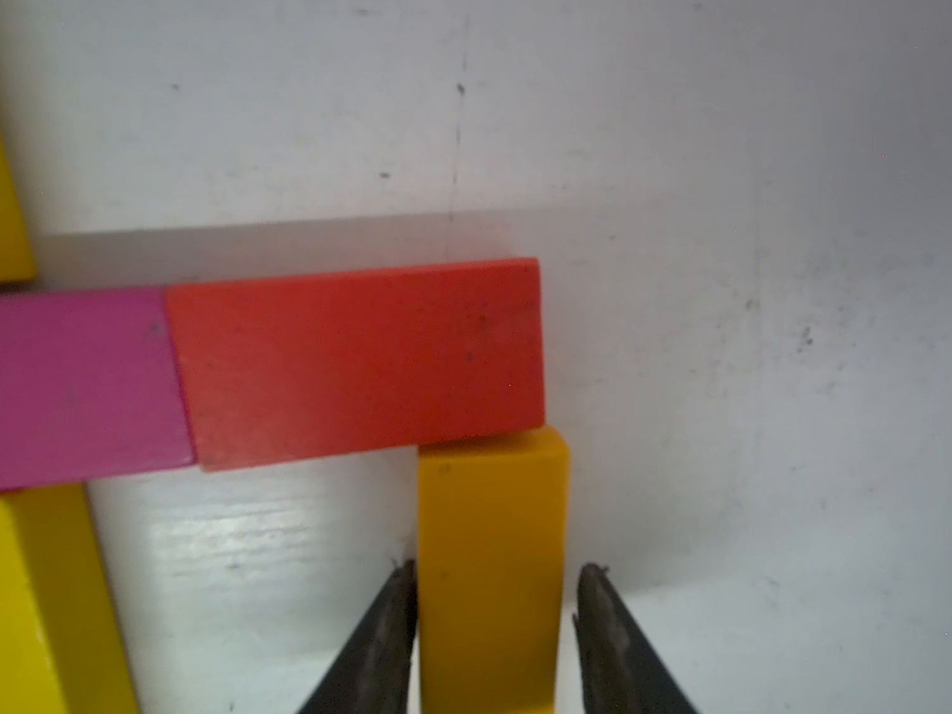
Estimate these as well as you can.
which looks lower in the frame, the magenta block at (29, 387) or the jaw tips The jaw tips
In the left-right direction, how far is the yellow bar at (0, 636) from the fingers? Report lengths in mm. 83 mm to the left
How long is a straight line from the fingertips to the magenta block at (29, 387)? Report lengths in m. About 0.090 m
